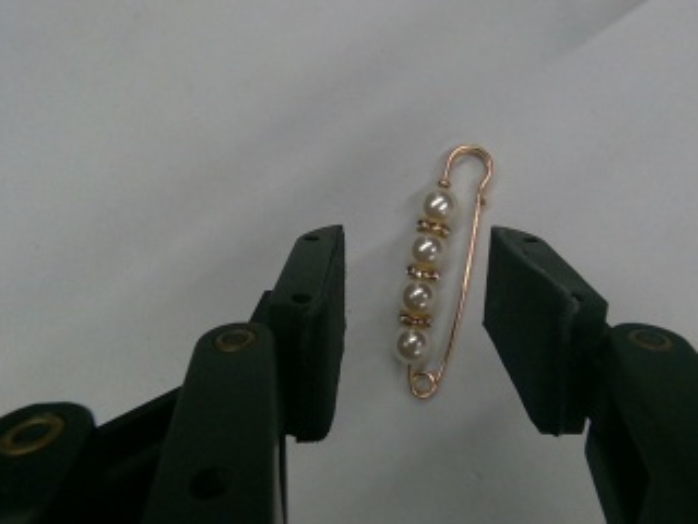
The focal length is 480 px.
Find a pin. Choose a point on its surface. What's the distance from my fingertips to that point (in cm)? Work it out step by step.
Where the fingertips would meet: pixel (428, 270), depth: about 11.2 cm
Pin: pixel (419, 293), depth: about 13.6 cm
Ahead = object depth - fingertip depth = 13.6 - 11.2 = 2.4 cm
Right of the fingertips: about 0.0 cm
Down from the fingertips: about 0.7 cm
Distance = sqrt(ahead^2 + right^2 + down^2) = sqrt(2.4^2 + 0.0^2 + 0.7^2) = 2.5 cm
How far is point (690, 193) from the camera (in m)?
0.139
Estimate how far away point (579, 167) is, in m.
0.143
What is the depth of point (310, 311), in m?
0.076
